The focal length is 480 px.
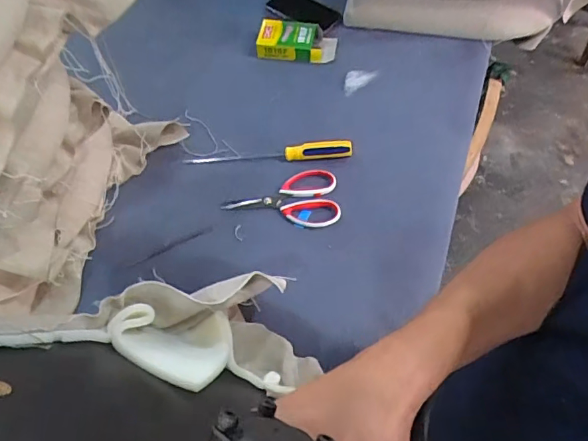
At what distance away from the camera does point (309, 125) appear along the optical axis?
0.969m

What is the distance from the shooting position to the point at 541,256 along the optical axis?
344 millimetres

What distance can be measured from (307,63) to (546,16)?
1.445 ft

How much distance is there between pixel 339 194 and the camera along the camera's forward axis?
0.788 m

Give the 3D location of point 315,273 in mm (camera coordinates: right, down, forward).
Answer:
(32, 81, 730)

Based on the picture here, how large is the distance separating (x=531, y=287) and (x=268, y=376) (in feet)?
1.250

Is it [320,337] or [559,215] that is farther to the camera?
[320,337]

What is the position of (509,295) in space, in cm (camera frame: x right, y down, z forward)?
(14.1, 4.9, 31.9)

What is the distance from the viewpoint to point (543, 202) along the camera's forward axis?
1.585m

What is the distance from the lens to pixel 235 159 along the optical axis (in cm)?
83.1

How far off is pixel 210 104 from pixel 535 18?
68.0 centimetres

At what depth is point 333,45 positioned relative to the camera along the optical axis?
3.111 feet

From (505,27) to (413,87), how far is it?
0.698ft

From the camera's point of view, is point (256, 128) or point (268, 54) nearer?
point (268, 54)

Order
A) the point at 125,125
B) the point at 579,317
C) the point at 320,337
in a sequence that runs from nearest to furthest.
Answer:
the point at 579,317 < the point at 320,337 < the point at 125,125

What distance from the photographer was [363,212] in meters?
0.766

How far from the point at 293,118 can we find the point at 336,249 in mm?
334

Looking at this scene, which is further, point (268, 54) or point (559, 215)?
point (268, 54)

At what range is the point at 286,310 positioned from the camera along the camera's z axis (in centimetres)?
68.3

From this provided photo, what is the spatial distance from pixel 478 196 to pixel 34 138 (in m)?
1.346

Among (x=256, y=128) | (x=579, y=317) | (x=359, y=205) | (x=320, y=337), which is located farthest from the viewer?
(x=256, y=128)

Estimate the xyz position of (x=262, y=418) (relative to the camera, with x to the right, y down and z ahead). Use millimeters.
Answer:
(-13, 85, 204)

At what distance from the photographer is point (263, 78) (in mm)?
973
